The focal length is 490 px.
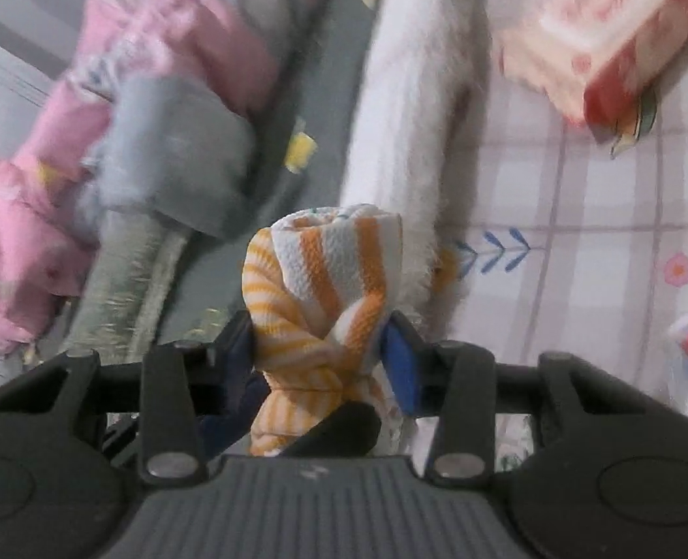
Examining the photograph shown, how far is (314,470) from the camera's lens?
0.062 metres

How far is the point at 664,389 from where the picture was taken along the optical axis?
0.780 ft

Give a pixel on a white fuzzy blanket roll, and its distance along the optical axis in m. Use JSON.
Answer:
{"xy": [414, 52], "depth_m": 0.418}

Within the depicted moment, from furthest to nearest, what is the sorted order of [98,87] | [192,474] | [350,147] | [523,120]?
1. [98,87]
2. [350,147]
3. [523,120]
4. [192,474]

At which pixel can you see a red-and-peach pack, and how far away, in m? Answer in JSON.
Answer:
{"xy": [616, 32], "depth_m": 0.277}

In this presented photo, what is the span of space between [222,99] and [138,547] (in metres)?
0.676

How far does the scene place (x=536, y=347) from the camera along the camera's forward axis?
1.014 feet

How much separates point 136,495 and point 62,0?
4072 millimetres

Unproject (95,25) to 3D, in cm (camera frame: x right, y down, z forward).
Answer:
(-81.2, -81.0, 128.0)

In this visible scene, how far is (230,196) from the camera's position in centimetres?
59.1

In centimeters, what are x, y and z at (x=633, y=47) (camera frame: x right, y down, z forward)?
(20.9, -15.5, 27.1)

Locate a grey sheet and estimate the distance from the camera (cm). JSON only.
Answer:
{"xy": [329, 26], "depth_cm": 65.0}

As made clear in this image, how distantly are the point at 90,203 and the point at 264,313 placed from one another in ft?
3.543

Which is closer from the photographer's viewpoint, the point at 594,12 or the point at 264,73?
the point at 594,12

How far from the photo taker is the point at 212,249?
0.623m

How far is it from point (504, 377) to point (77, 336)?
0.714 metres

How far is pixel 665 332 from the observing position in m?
0.249

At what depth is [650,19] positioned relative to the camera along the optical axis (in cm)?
25.9

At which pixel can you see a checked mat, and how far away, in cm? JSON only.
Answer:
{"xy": [668, 176], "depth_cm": 27.5}

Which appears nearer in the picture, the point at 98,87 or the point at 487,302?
the point at 487,302

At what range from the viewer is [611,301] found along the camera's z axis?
0.926 ft
